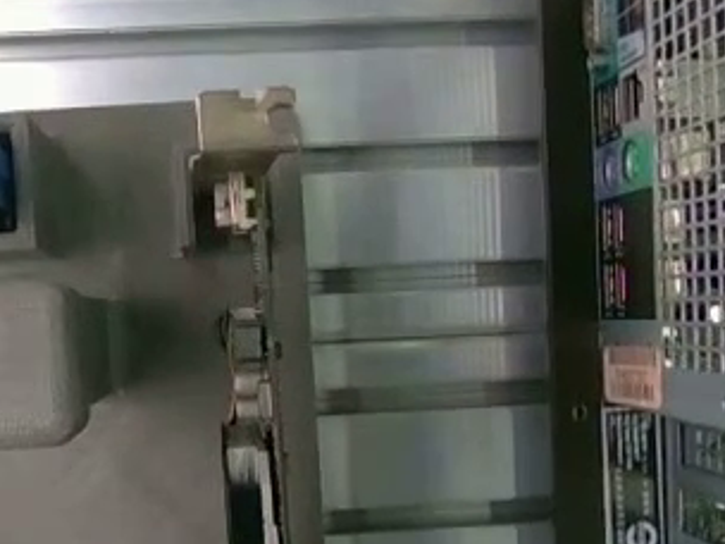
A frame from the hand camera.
What depth does the camera see pixel (456, 130) at? Reply in plain English. Around 318 mm.
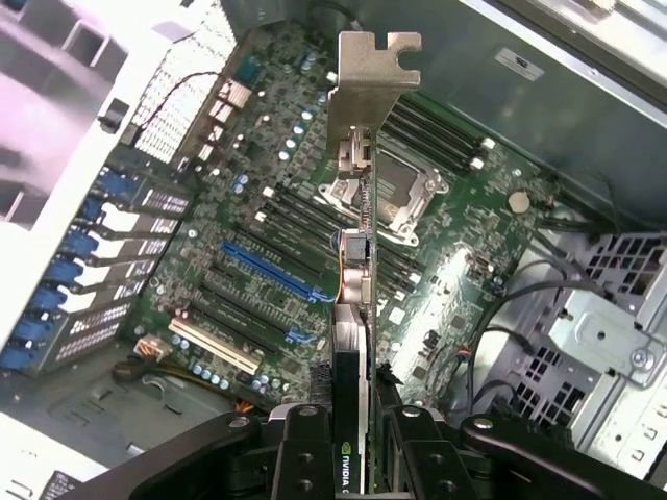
What depth does the camera see pixel (574, 440) at? Reply in plain English. Around 302 mm.
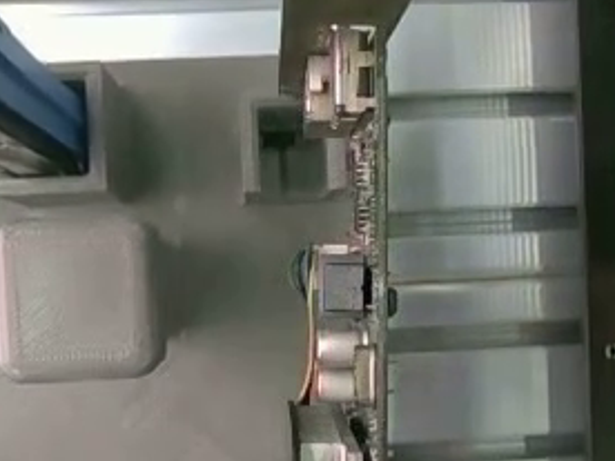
What depth does the camera see pixel (201, 368) at? Reply in plain English. Around 295 mm.
